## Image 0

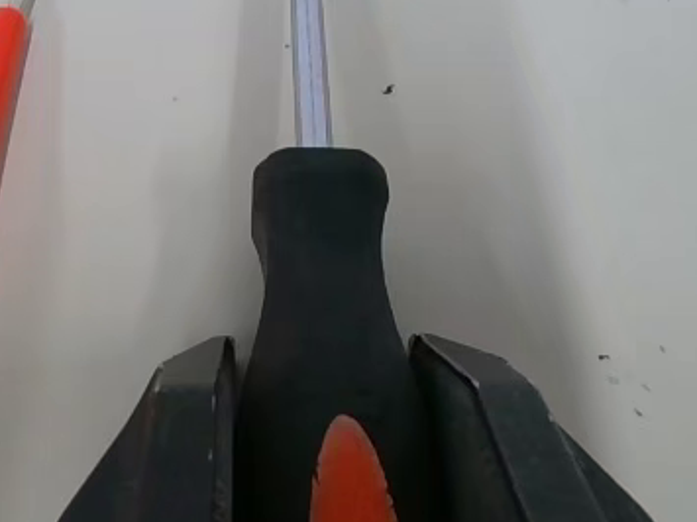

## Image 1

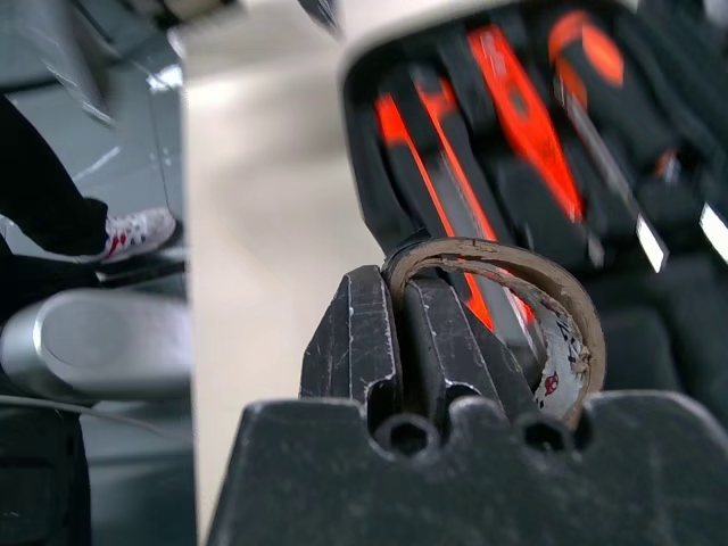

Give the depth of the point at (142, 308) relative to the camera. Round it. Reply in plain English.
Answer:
38 cm from the camera.
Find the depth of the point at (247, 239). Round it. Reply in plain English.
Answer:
The camera is 22 cm from the point at (247, 239).
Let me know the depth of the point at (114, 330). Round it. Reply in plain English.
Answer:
Roughly 36 cm from the viewpoint.
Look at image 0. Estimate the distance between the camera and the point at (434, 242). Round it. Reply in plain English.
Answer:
Somewhere near 12 cm.
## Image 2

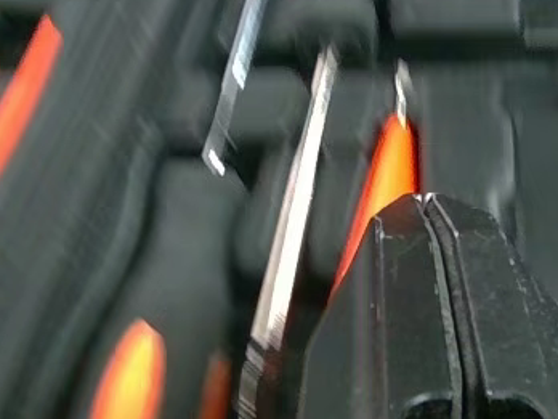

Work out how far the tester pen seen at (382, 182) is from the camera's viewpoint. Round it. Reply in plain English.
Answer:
13 cm.
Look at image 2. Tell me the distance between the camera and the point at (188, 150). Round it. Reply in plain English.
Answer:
Its depth is about 15 cm.
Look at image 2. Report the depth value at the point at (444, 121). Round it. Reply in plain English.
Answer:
It's 13 cm away.
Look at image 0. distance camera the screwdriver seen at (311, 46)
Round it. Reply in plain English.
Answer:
Roughly 12 cm.
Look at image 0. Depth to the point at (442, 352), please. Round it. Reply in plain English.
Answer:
About 9 cm.
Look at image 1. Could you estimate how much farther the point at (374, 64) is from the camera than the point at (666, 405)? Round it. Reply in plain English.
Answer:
It's 17 cm farther away.
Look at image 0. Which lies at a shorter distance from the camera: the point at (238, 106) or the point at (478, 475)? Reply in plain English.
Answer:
The point at (478, 475) is in front.
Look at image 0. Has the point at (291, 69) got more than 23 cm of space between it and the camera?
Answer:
no
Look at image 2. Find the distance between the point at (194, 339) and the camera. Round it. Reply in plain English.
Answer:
Maybe 12 cm.
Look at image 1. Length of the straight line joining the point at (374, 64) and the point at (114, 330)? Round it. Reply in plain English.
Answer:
Just about 29 cm.
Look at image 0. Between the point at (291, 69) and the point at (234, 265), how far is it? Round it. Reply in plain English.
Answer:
approx 4 cm
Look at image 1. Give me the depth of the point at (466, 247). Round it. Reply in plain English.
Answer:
Approximately 9 cm.
